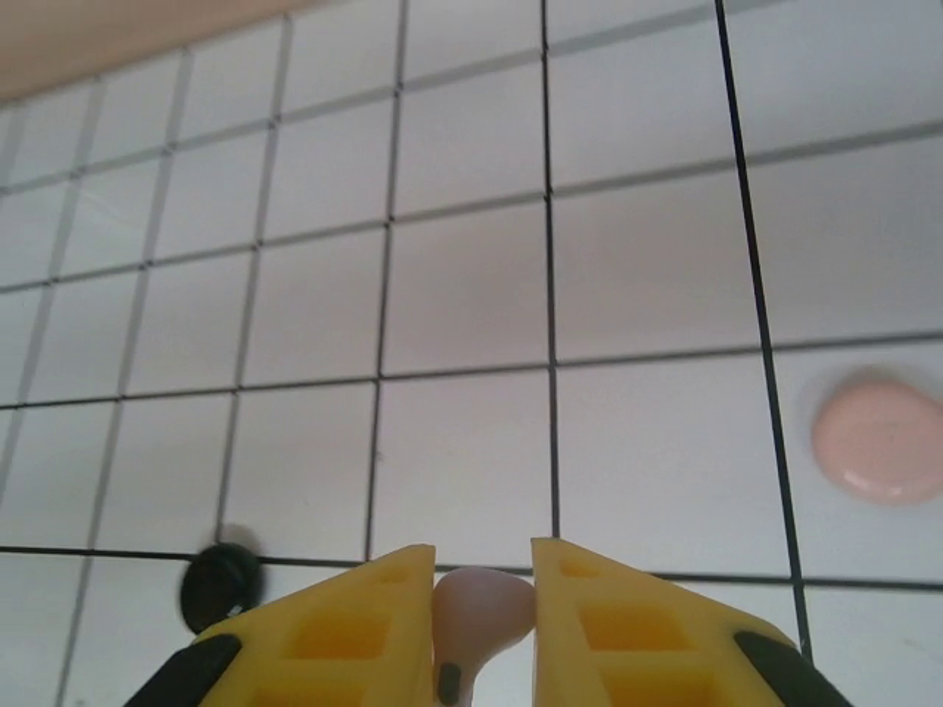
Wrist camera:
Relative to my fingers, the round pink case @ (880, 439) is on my right.
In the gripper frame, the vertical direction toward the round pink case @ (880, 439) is down.
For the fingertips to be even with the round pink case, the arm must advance 0.12 m.
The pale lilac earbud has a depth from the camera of 0.09 m.
